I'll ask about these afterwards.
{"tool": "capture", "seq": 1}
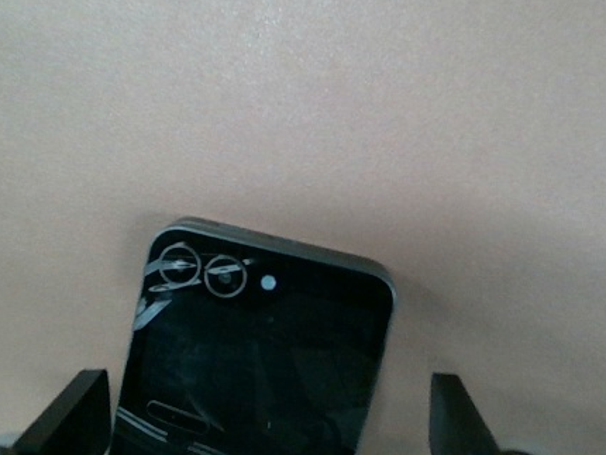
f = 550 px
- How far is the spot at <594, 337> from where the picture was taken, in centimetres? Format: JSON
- {"estimate_cm": 16.8}
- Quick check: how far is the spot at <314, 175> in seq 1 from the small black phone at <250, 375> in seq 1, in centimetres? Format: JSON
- {"estimate_cm": 6.1}
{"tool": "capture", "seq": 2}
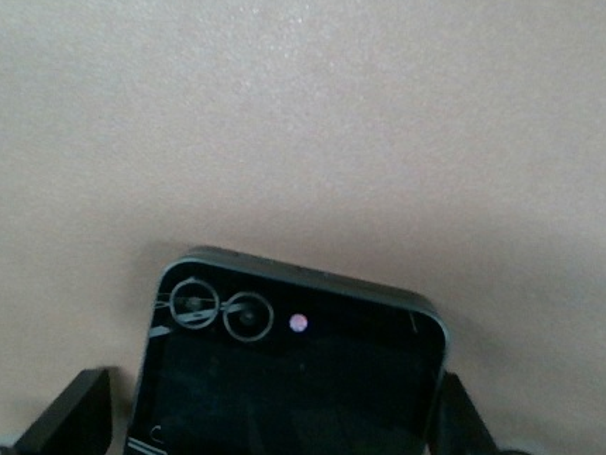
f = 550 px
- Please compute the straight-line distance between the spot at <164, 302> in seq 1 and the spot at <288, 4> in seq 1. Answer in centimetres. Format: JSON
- {"estimate_cm": 9.3}
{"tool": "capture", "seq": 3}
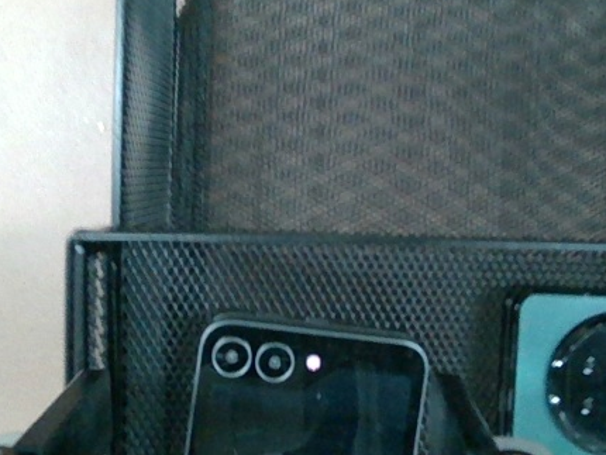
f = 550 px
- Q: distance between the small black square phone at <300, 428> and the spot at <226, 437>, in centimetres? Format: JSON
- {"estimate_cm": 2.3}
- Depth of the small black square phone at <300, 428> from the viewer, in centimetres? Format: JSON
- {"estimate_cm": 17.4}
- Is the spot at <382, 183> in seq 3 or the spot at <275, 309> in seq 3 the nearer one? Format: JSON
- {"estimate": "spot at <275, 309> in seq 3"}
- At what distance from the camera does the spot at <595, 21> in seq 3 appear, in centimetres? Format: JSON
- {"estimate_cm": 30.1}
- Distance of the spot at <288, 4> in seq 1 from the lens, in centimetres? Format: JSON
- {"estimate_cm": 15.5}
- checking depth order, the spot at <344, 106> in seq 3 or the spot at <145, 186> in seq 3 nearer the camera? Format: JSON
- {"estimate": "spot at <145, 186> in seq 3"}
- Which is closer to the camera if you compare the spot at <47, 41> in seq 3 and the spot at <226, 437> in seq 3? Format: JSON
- {"estimate": "spot at <226, 437> in seq 3"}
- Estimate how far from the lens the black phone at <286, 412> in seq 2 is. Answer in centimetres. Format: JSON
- {"estimate_cm": 13.7}
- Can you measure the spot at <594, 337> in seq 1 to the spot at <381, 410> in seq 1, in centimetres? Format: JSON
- {"estimate_cm": 7.0}
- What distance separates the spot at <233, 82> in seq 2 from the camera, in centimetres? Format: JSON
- {"estimate_cm": 14.0}
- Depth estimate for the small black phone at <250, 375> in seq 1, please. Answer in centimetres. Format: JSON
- {"estimate_cm": 16.0}
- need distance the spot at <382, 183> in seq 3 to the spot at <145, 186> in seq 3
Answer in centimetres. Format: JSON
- {"estimate_cm": 14.7}
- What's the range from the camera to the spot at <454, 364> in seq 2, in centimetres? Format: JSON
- {"estimate_cm": 14.7}
